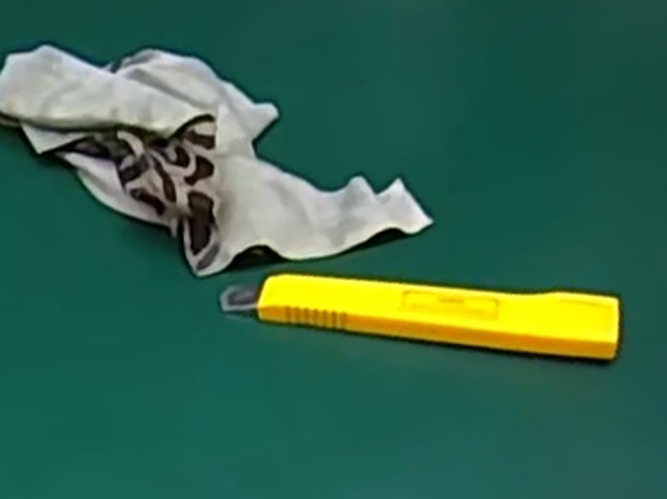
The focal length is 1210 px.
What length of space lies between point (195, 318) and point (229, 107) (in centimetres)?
10.3

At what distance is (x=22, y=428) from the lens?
0.358 meters

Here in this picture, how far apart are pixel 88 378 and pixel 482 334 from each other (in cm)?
12.2

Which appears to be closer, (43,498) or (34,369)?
(43,498)

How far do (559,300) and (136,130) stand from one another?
157mm

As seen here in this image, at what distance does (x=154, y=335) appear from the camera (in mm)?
387

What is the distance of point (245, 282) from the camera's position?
1.327ft

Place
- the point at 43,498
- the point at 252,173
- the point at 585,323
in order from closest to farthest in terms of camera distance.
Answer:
the point at 43,498 < the point at 585,323 < the point at 252,173

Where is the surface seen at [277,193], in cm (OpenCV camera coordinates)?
(-1.9, -1.9, 42.6)

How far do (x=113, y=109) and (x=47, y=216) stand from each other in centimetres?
4.4

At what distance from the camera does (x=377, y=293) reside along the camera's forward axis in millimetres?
390

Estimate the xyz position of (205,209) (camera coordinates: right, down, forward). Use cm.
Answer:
(-4.2, -1.3, 40.4)

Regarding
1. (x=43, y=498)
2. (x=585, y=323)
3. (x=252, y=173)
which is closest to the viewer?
(x=43, y=498)

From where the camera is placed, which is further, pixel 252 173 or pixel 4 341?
pixel 252 173

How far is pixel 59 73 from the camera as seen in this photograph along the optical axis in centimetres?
45.2

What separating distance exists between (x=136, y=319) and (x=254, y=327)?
3.8cm

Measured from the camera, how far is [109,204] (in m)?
0.439

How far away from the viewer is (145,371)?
374 millimetres

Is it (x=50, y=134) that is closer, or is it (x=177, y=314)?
(x=177, y=314)

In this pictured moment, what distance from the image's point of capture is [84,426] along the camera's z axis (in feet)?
1.175

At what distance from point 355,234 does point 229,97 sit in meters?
0.087

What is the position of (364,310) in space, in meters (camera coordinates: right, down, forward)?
(0.010, 0.020, 0.385)

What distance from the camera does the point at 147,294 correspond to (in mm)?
403
